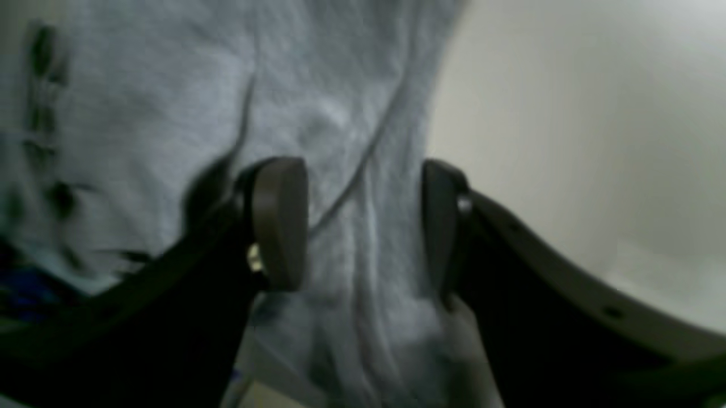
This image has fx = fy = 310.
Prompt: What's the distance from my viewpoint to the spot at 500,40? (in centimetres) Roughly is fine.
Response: 9 cm.

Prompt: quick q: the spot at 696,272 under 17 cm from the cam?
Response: Yes.

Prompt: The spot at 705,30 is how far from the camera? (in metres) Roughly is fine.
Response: 0.07 m.

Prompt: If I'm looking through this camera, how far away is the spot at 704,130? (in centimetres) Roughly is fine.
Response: 7 cm.

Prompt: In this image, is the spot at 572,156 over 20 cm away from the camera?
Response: No.

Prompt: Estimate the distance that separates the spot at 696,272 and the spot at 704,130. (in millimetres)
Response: 35 mm.

